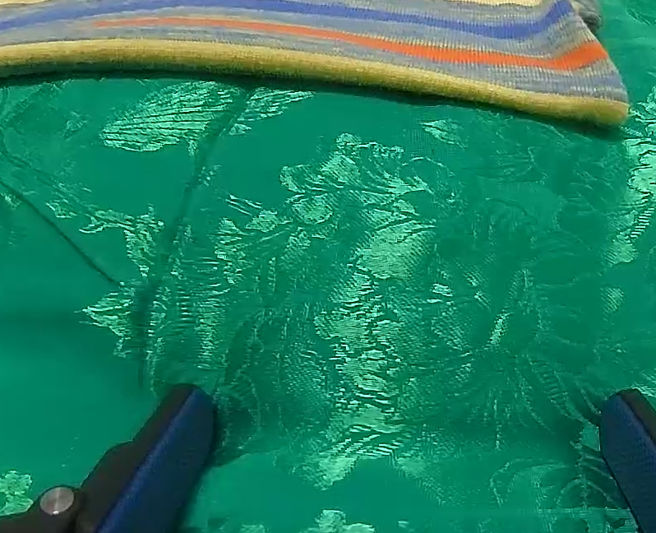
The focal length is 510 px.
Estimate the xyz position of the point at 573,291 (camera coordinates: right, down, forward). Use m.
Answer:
(0.058, 0.006, 0.113)

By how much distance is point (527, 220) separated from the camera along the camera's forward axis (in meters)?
0.12

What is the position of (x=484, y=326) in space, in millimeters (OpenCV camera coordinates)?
(34, 13, 108)

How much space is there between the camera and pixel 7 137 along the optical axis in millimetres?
149

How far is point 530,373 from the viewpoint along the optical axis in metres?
0.10

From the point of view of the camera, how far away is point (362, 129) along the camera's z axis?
145 mm

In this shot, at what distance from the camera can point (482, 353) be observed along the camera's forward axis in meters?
0.10

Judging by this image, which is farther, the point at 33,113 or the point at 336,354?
the point at 33,113

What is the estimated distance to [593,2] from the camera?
0.21 metres

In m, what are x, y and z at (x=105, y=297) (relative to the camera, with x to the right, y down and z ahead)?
(-0.052, 0.007, 0.112)

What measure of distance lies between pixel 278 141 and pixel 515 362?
3.42 inches

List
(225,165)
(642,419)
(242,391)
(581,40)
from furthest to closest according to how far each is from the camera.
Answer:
(581,40) → (225,165) → (242,391) → (642,419)

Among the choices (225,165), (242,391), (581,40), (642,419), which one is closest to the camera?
(642,419)

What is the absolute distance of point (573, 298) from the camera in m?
0.11

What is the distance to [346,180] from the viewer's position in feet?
0.44

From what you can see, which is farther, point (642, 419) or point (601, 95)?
point (601, 95)

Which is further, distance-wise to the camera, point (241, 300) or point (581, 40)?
point (581, 40)

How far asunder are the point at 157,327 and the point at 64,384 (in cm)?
2.6

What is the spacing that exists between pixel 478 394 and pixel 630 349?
0.129ft

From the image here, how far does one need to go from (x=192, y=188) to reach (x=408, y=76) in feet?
0.26

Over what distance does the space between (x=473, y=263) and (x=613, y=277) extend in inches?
1.48

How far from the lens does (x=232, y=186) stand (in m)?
0.13
